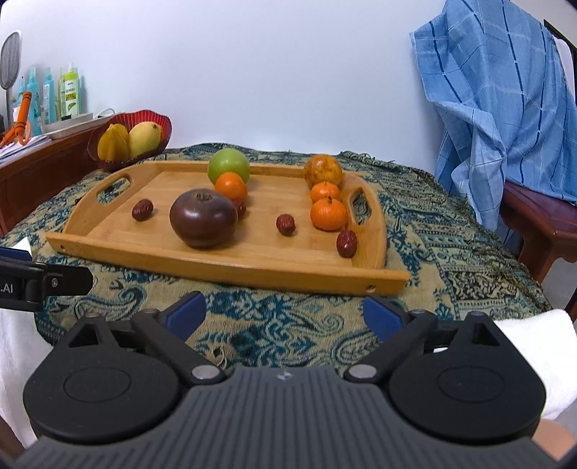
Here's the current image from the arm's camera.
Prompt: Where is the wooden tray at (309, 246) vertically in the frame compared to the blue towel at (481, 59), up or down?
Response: down

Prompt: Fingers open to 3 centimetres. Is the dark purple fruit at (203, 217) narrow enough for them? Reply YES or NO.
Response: NO

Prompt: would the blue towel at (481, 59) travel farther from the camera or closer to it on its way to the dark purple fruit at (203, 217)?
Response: closer

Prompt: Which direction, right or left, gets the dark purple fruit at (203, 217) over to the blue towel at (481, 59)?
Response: right

